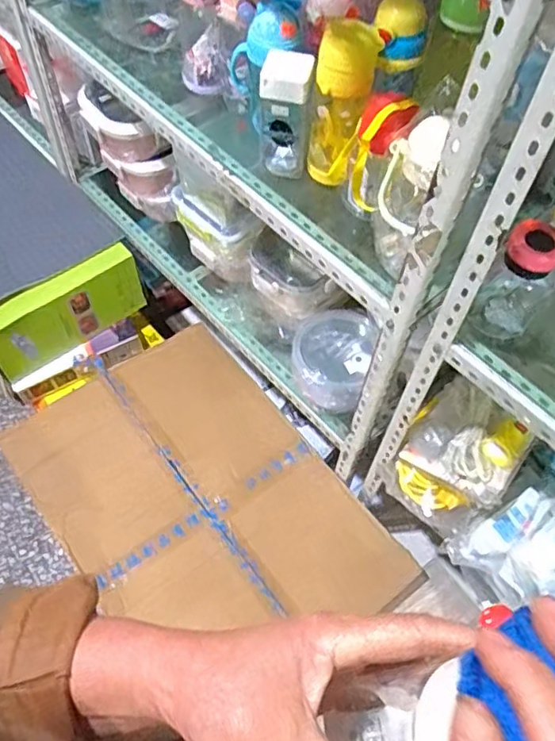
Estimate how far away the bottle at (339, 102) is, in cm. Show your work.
Opposite edges: (356, 19), (318, 182)
Physical size ≈ 20.7 cm
Apparent size = √((356 - 318)² + (182 - 19)²) = 167 px
Focal length ≈ 590 px
Depth = focal length · physical size / apparent size = 590 · 20.7 / 167 = 73.1 cm
